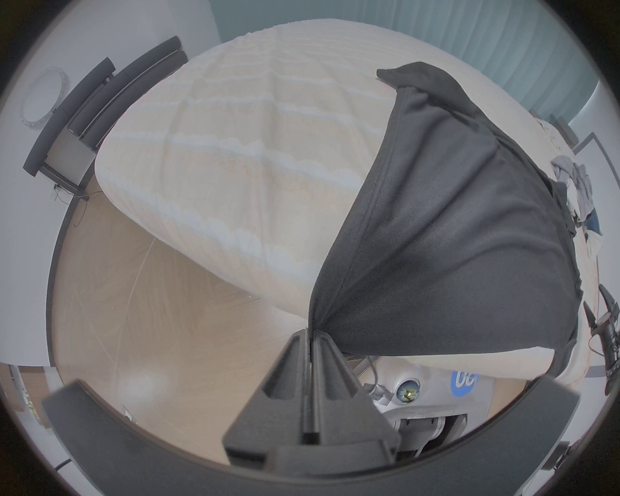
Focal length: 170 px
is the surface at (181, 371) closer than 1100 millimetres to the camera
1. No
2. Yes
2.
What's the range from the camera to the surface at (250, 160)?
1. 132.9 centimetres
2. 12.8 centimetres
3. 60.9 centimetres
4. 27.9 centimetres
2.
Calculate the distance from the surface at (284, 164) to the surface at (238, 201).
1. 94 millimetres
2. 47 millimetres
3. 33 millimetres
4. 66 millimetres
2.
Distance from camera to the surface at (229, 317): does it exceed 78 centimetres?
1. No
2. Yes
1.
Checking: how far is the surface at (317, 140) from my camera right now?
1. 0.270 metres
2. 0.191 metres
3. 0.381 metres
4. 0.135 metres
4.
